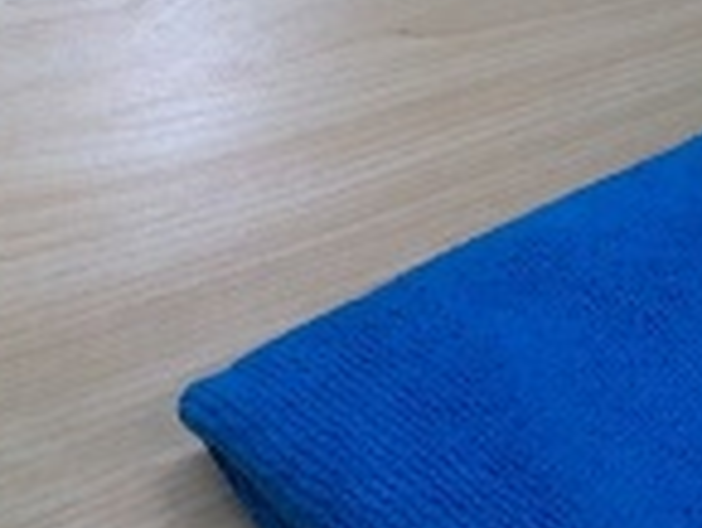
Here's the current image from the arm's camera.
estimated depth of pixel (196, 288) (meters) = 0.191
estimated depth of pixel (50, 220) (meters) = 0.197
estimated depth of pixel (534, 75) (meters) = 0.260
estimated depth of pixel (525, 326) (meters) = 0.165
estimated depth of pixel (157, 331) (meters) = 0.182
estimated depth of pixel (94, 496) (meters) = 0.156
